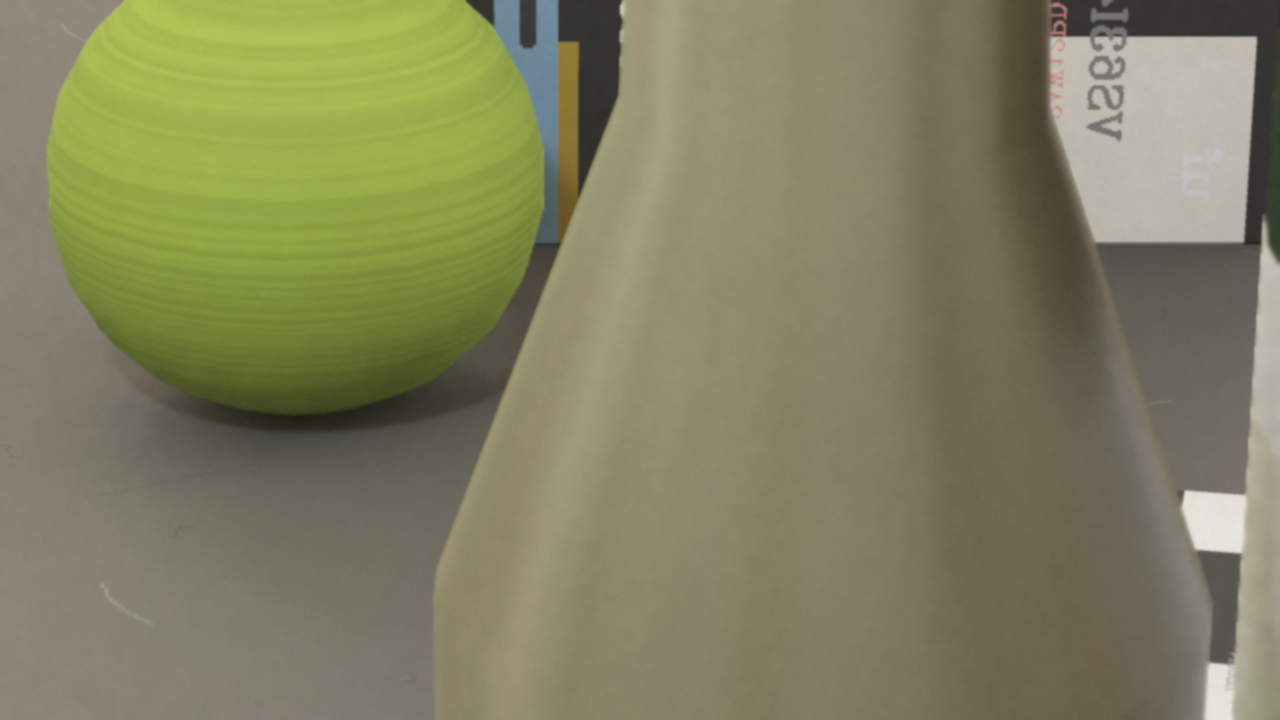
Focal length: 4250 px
Prompt: How far away does the surface at x=439, y=707 sit from the point where this was shot in centimetres? Roughly is fine.
Response: 33cm.

Prompt: The surface at x=158, y=194 or the surface at x=880, y=231, which one's closer?
Response: The surface at x=880, y=231.

Prompt: The surface at x=305, y=140 from the surface at x=439, y=707, distance in centimetres? Roughly is fine.
Response: 36cm.

Prompt: How far from the surface at x=1103, y=150 is the surface at x=158, y=194 in centimetres? Roughly is fine.
Response: 20cm.

